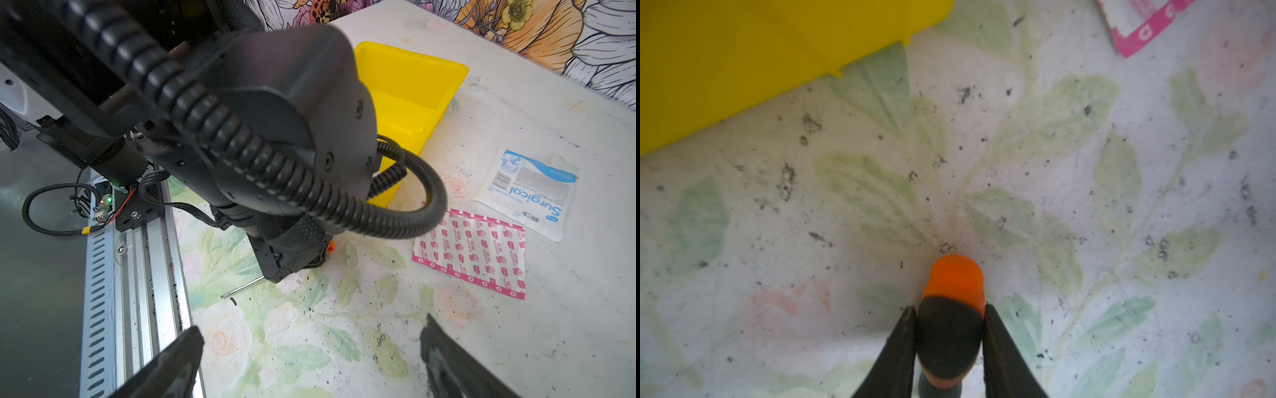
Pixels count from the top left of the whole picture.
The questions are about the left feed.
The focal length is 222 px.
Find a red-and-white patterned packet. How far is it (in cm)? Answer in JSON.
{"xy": [471, 251], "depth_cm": 26.7}
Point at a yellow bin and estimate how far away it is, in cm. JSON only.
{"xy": [412, 87], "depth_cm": 37.7}
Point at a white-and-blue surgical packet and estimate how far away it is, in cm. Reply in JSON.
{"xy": [530, 192], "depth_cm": 29.1}
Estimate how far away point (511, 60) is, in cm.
43.3
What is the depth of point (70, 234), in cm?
34.4
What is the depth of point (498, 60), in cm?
43.7
